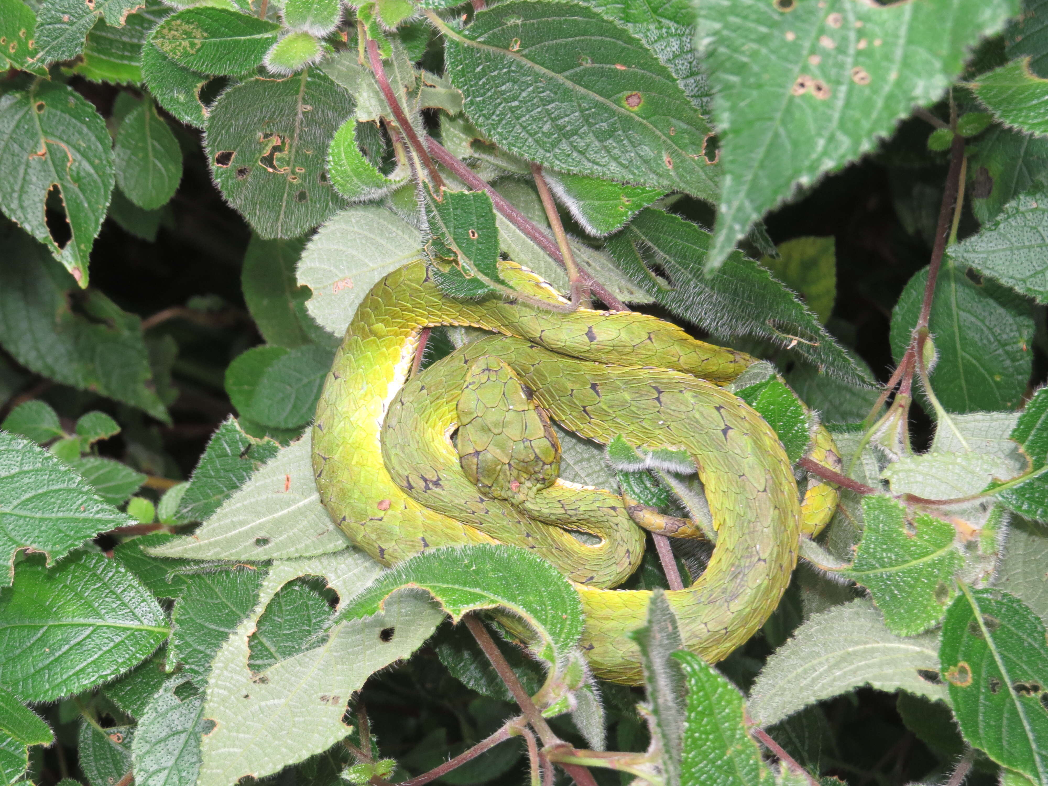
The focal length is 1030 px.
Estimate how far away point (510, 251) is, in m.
0.358
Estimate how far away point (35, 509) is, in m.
0.347
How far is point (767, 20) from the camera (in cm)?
23.4
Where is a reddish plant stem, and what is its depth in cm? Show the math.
Location: (520, 220)
Edges: (426, 138), (627, 310)
Size in the image = sqrt((627 - 426)**2 + (310 - 138)**2) = 265 px
Real size ~ 8.9 cm
Distance from the camera = focal length * real size / size in the image = 1030 * 8.9 / 265 = 34.6 cm
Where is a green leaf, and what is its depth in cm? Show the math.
Location: (723, 291)
Edges: (621, 233), (868, 375)
Size in the image = sqrt((868 - 621)**2 + (375 - 233)**2) = 285 px
Real size ~ 9.4 cm
Distance from the camera = focal length * real size / size in the image = 1030 * 9.4 / 285 = 34.0 cm
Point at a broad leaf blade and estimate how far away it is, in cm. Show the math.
Location: (844, 664)
Edges: (754, 684), (936, 645)
Size in the image = sqrt((936 - 754)**2 + (684 - 645)**2) = 186 px
Real size ~ 5.5 cm
Distance from the camera = focal length * real size / size in the image = 1030 * 5.5 / 186 = 30.5 cm
